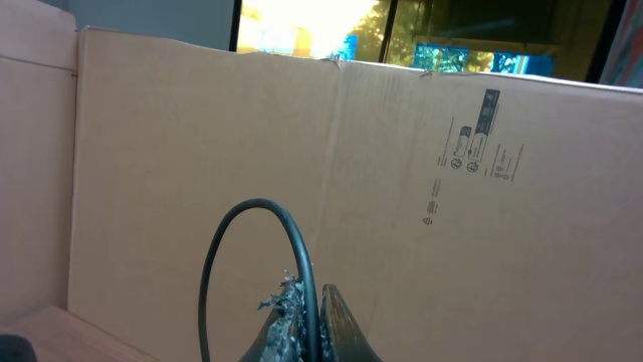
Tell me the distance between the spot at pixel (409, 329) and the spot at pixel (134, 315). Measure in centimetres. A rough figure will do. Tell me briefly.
It's about 69 cm.
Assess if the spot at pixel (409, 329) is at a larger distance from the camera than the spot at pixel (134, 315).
No
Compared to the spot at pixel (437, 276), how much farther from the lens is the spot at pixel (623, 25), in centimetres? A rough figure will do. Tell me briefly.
About 186 cm further away.
